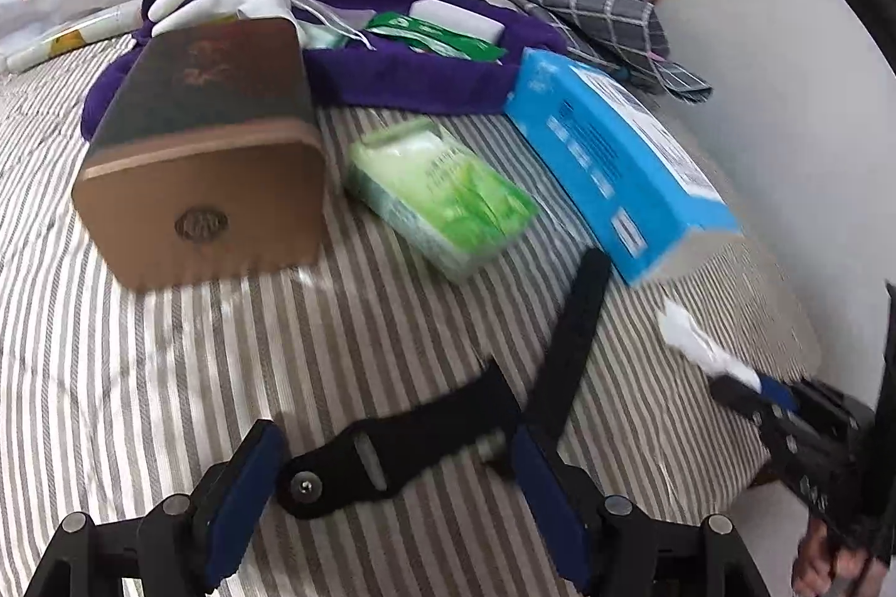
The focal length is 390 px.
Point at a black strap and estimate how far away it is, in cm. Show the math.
Pixel: (375, 456)
Endpoints: (380, 418), (412, 479)
Apparent size = √((412 − 380)² + (479 − 418)²) = 69 px
Real size ≈ 2.4 cm
Distance = focal length × real size / apparent size = 390 × 2.4 / 69 = 13.6 cm
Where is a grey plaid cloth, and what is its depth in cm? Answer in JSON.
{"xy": [633, 43], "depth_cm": 26.3}
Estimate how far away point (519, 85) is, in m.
0.212
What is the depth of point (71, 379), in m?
0.108
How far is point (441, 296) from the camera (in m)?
0.157
